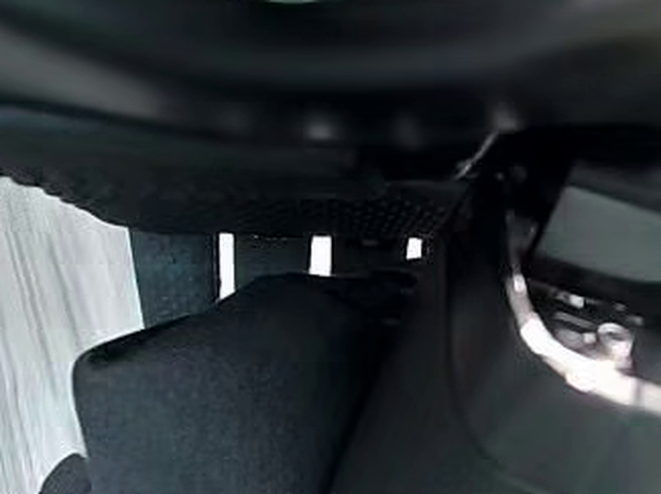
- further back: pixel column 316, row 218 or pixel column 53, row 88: pixel column 316, row 218
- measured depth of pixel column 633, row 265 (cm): 6.3
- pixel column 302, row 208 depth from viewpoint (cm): 8.5
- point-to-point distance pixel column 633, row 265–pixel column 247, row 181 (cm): 4.0
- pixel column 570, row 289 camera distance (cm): 6.7
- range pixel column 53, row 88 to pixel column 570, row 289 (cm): 5.4
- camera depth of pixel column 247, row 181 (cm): 6.3
